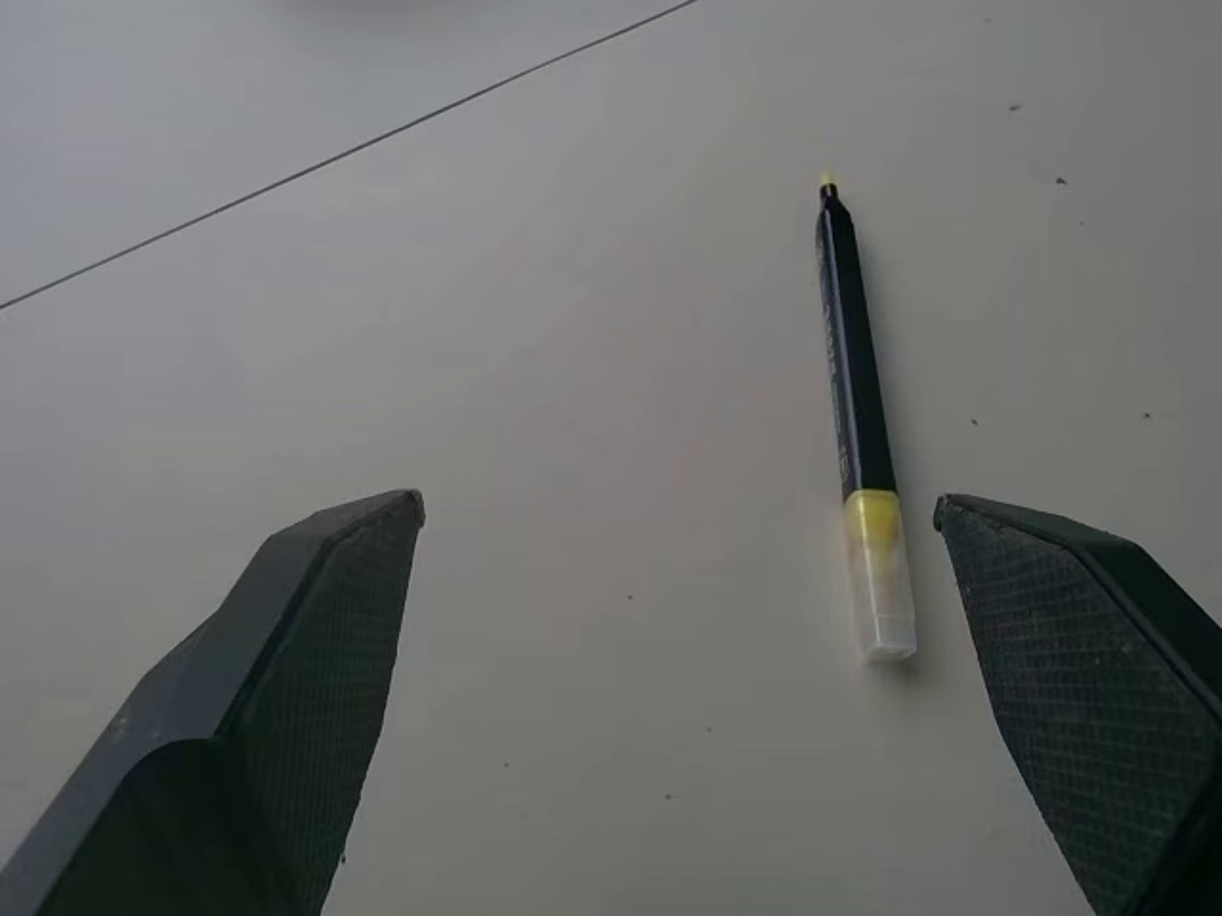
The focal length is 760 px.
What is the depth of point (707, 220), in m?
0.220
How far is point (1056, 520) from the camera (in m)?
0.085
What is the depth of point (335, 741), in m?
0.073
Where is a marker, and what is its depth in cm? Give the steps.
Location: (867, 478)
Edge pixels: (836, 420), (883, 414)
Apparent size = √((883 − 836)² + (420 − 414)²) = 47 px
Real size ≈ 1.1 cm
Depth = focal length × real size / apparent size = 760 × 1.1 / 47 = 17.8 cm
